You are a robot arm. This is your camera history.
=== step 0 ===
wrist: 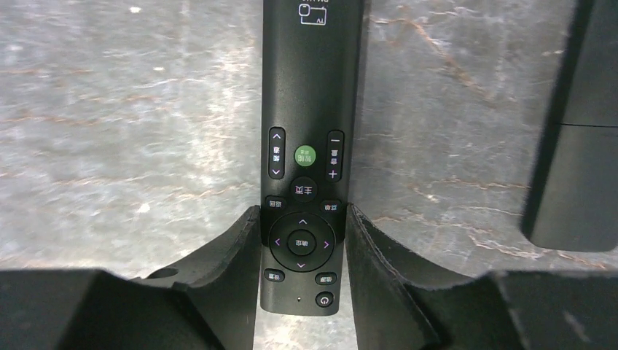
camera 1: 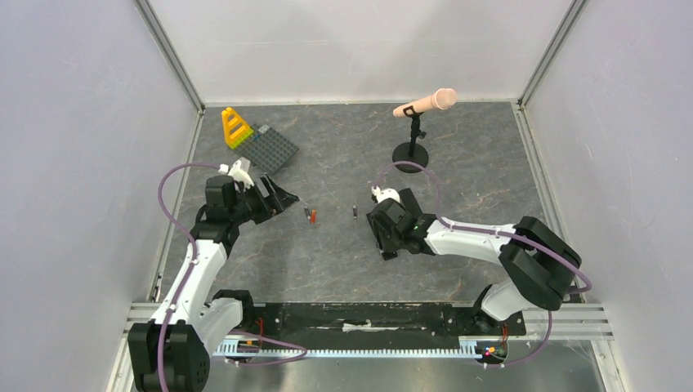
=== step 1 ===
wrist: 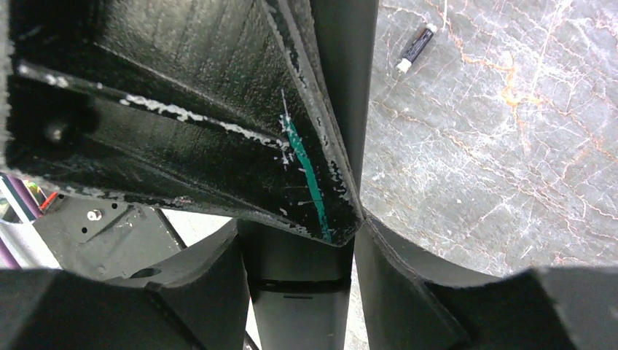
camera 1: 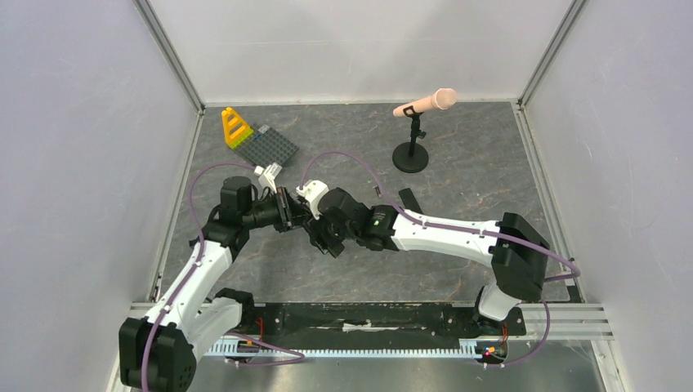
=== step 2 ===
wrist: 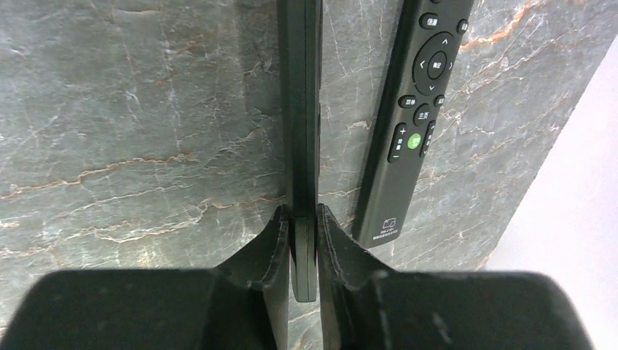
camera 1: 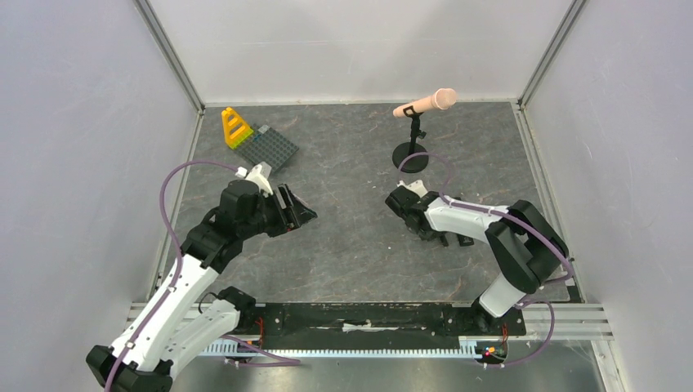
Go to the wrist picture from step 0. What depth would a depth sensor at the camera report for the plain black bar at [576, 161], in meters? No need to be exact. 0.13 m
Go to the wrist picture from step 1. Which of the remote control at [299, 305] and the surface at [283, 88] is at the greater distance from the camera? The remote control at [299, 305]
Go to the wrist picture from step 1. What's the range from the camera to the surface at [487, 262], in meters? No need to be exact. 0.25 m
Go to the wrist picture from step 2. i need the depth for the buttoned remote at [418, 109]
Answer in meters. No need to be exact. 0.16 m
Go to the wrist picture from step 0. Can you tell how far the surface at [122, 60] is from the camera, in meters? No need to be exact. 0.15 m
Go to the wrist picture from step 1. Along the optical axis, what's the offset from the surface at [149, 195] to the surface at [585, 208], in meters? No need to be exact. 0.17 m
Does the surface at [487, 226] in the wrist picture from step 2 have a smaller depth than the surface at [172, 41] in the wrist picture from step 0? No
